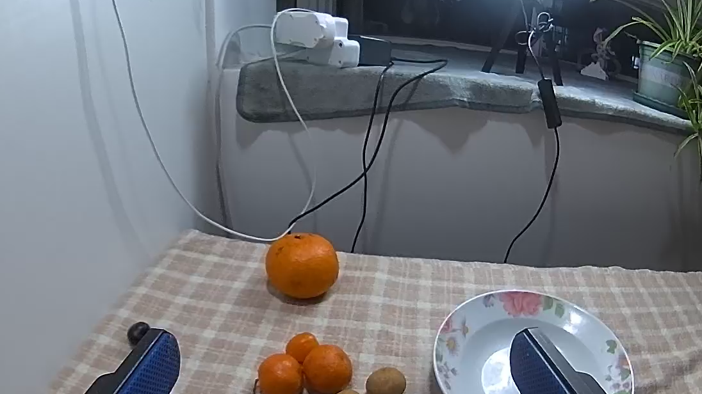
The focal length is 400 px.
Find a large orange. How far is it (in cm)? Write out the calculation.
Pixel: (302, 264)
Opposite edges: (265, 266), (338, 266)
Size in the image = 338 - 265 = 73 px
True size ~ 7.2 cm
Depth = focal length * true size / size in the image = 400 * 7.2 / 73 = 39.5 cm
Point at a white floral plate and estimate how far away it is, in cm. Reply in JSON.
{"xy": [473, 341], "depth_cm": 31.6}
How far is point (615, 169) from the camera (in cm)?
51.8
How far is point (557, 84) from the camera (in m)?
0.522
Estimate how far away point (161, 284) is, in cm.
39.6
